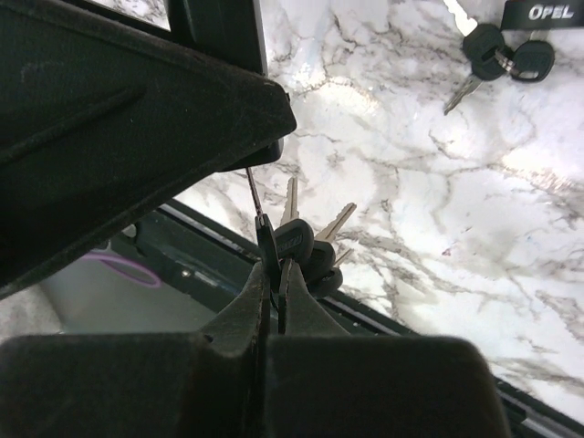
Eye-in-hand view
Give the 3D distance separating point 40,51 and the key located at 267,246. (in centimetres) 8.6
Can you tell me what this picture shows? A dark gripper reaches toward a bunch of black-headed keys on a white marbled surface, with more keys and a black tag reading OPEL at the upper right.
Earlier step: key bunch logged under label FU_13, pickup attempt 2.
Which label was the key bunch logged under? FU_13
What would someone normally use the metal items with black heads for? Opening locks
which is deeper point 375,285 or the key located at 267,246 point 375,285
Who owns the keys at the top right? I can't tell from the photo who owns them.
